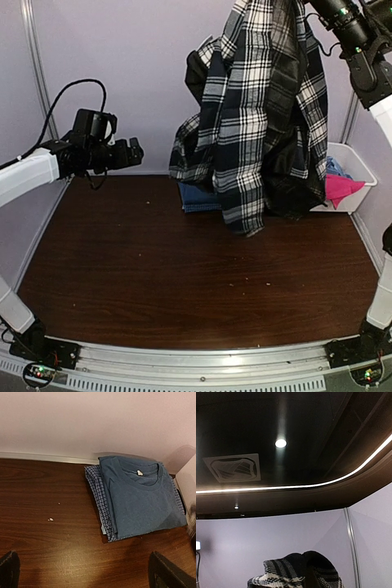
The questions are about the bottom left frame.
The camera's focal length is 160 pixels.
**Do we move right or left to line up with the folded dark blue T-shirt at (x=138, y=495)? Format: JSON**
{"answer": "right"}

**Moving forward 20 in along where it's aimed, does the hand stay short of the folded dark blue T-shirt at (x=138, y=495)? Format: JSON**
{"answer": false}

